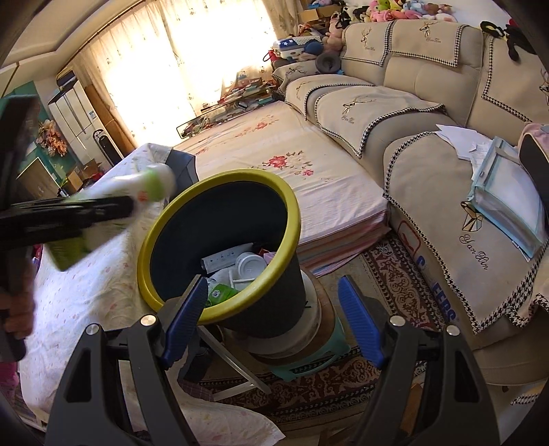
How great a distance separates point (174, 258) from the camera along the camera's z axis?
0.320m

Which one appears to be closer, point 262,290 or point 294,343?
point 262,290

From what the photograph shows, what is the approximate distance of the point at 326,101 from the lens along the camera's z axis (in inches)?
41.41

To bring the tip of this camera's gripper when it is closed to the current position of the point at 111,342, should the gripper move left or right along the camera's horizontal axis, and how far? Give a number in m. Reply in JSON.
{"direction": "left", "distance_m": 0.068}

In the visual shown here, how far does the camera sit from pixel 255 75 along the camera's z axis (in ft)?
7.310

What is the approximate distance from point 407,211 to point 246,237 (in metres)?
0.547

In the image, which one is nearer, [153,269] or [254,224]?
[153,269]

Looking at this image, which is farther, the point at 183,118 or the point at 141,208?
the point at 183,118

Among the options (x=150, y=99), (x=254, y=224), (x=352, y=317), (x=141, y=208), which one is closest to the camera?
(x=352, y=317)

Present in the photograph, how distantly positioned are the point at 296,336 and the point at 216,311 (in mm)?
269

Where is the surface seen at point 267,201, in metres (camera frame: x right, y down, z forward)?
(-0.007, -0.034, 0.312)

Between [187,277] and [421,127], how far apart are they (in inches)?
36.79

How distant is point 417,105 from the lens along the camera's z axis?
2.289 feet

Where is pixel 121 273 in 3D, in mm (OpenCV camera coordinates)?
(-170, 55, 189)

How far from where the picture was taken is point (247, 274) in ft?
1.031

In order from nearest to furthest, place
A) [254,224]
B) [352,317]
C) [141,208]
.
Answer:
[352,317] < [141,208] < [254,224]

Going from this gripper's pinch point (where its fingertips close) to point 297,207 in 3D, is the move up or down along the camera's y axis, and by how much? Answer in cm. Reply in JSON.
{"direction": "up", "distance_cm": 5.6}

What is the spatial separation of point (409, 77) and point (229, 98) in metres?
2.027

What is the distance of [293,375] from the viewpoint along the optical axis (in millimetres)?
579

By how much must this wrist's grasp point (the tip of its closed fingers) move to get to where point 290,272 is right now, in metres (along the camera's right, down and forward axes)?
(0.021, 0.023, 0.128)

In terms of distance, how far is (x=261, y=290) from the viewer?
0.181 m

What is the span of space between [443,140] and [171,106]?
2.908m

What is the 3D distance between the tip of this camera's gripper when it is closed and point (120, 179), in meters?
0.148

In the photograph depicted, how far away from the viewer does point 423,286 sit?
684 millimetres

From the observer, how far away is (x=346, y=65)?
4.639 feet

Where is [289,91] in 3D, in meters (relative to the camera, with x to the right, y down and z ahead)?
(0.152, -1.177, 1.586)

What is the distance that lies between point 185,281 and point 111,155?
257.2 centimetres
